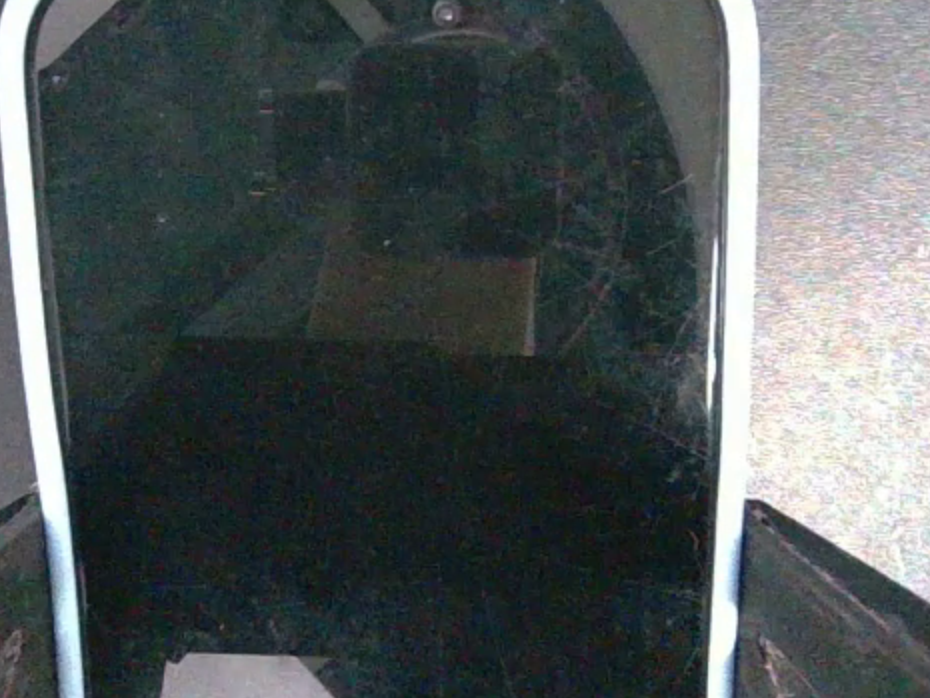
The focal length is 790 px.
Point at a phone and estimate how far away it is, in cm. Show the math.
Location: (381, 187)
Endpoints: (19, 319), (751, 319)
Apparent span = 751 - 19 = 732 px
Real span ≈ 8.3 cm
Distance = focal length * real span / apparent span = 790 * 8.3 / 732 = 9.0 cm
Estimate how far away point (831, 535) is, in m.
0.096
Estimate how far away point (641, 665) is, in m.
0.087
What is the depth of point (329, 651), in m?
0.086
